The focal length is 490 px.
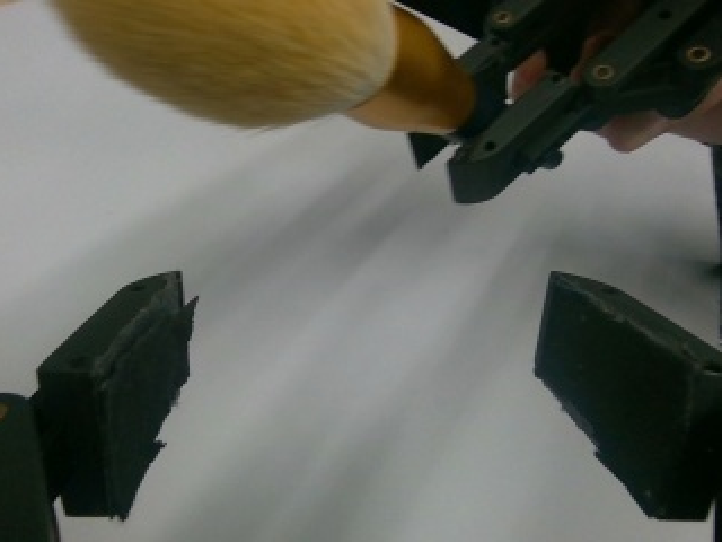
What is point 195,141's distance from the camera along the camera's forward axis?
0.285 meters

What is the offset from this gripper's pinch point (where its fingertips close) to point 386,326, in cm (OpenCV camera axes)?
(1.1, 2.0, 12.2)

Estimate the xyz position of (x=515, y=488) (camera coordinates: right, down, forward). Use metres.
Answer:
(0.061, 0.087, 0.200)

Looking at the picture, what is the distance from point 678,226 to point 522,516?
0.262 m

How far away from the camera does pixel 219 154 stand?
283mm

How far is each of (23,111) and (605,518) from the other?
0.353 meters

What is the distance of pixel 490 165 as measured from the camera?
0.135m

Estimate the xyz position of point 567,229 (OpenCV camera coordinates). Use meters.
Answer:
(0.131, -0.027, 0.323)

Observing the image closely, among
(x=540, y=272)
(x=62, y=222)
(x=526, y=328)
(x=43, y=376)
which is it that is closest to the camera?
(x=43, y=376)

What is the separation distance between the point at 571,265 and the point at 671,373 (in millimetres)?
240

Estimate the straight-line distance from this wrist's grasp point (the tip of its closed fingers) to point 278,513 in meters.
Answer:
0.101

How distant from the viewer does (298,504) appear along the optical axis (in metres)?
0.172

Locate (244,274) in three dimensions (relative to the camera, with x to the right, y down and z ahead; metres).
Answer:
(-0.056, 0.002, 0.232)

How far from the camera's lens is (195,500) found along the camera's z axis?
0.536 ft

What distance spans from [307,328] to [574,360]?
143mm

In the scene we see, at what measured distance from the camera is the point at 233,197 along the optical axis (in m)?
0.263

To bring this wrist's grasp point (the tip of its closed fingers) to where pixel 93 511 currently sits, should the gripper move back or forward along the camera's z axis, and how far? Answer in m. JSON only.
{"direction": "back", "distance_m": 0.048}

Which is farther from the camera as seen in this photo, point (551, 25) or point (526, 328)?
point (526, 328)

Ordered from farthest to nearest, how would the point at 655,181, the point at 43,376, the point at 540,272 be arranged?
the point at 655,181, the point at 540,272, the point at 43,376

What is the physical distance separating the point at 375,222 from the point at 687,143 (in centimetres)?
34.1

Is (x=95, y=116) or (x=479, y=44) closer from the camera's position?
(x=479, y=44)

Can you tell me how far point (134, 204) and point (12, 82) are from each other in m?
0.129

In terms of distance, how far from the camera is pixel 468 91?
0.127 metres

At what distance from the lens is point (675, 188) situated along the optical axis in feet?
1.295

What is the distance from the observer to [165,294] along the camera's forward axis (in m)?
0.083

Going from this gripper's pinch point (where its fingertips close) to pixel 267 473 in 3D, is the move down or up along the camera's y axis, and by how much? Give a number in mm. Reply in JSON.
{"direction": "down", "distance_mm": 67}
